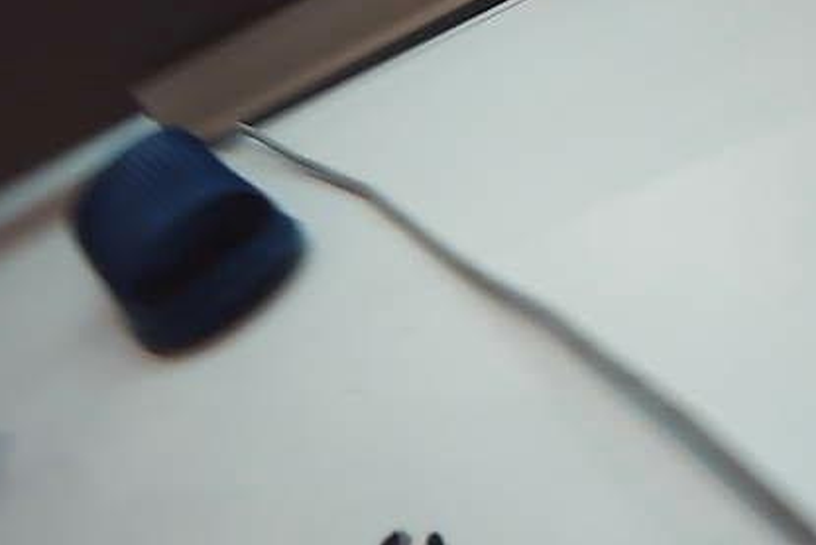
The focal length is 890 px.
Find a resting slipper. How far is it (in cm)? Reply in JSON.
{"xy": [183, 237], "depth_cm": 51.7}
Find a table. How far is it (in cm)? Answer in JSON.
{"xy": [765, 219], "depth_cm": 34.4}
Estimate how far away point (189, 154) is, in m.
0.565
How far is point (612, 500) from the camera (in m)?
0.272
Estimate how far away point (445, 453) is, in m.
0.325
